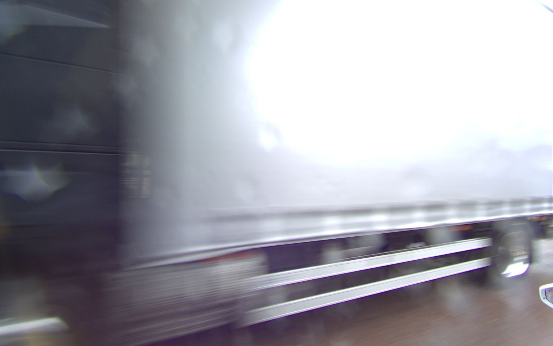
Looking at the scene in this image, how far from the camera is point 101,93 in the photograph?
1641 millimetres

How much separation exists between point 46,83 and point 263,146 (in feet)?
4.30

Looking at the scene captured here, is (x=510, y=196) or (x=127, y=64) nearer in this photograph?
(x=127, y=64)

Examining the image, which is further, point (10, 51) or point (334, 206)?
point (334, 206)

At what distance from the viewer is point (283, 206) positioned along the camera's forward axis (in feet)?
7.22

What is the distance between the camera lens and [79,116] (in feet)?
5.17

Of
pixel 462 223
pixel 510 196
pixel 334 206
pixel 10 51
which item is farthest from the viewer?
pixel 510 196

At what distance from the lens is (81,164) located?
1602 mm

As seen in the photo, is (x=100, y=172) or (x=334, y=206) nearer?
(x=100, y=172)

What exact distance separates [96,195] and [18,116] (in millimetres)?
534

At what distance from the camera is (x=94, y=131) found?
166 centimetres

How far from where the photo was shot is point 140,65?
1.74 m

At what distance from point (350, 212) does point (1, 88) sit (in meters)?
2.42

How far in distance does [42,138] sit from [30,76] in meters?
0.31

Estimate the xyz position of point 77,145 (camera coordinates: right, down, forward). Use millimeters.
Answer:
(-1162, -166, 1640)

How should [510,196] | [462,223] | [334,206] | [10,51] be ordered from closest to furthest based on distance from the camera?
[10,51], [334,206], [462,223], [510,196]

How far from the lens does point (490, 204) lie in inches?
142

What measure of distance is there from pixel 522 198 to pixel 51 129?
5246mm

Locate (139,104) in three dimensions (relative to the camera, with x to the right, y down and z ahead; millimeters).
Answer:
(-868, -421, 1773)

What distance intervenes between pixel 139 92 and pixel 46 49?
1.55 ft

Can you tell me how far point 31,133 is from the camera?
4.94 feet

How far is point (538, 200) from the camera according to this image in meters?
4.16

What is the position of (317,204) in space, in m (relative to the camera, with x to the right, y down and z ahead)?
(0.32, 0.23, 2.32)
